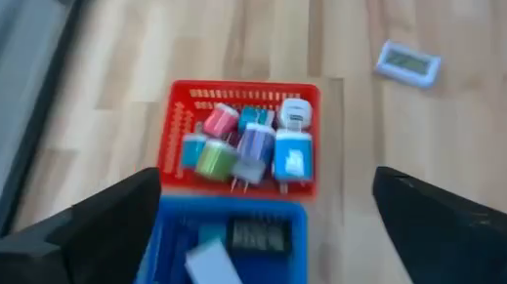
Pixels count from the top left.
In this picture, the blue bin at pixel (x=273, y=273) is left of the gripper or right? Hmm, right.
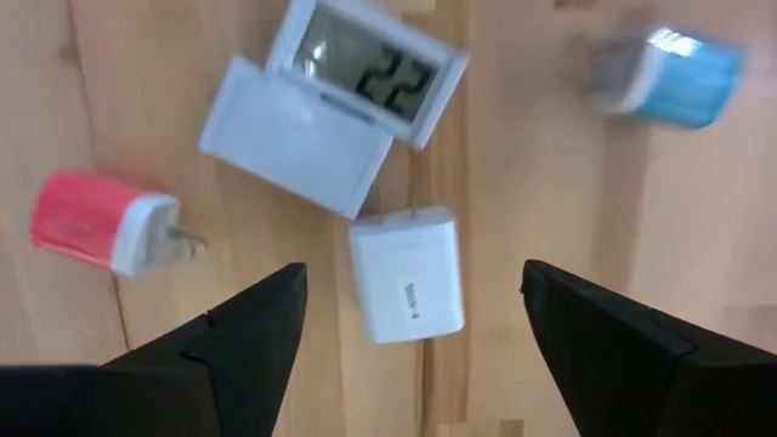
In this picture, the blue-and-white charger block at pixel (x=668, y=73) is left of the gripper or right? Hmm, right.
